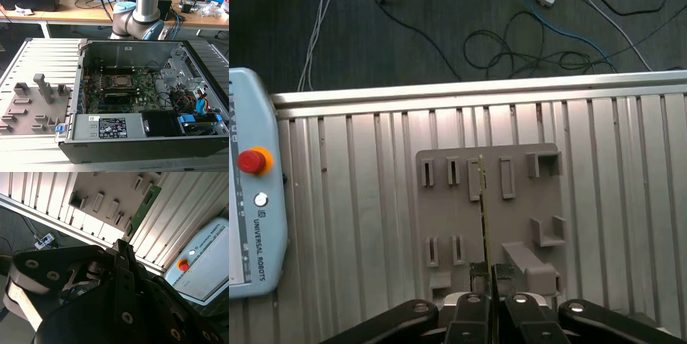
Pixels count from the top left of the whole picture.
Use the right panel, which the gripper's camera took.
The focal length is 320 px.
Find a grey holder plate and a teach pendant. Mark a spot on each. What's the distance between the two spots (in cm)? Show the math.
Grey holder plate: at (536, 191), depth ≈ 46.6 cm
Teach pendant: at (243, 199), depth ≈ 40.8 cm
Offset across the image ≈ 39.1 cm
Depth offset = 46.6 − 40.8 = 5.8 cm
Distance = √(offset across the image² + depth offset²) = √(39.1² + 5.8²) = 39.5 cm
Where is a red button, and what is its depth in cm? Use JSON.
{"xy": [250, 161], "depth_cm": 38.6}
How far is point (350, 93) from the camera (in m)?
0.455
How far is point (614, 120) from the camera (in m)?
0.491
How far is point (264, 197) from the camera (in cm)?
40.4
